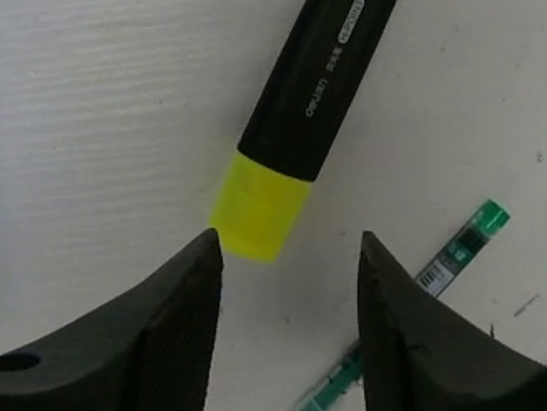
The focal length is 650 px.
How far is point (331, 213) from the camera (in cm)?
23.0
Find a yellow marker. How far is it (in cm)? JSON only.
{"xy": [295, 122], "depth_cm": 19.9}
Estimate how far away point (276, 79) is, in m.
0.198
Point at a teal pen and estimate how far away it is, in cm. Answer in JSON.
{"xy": [313, 410], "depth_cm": 25.5}
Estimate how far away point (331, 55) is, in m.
0.195
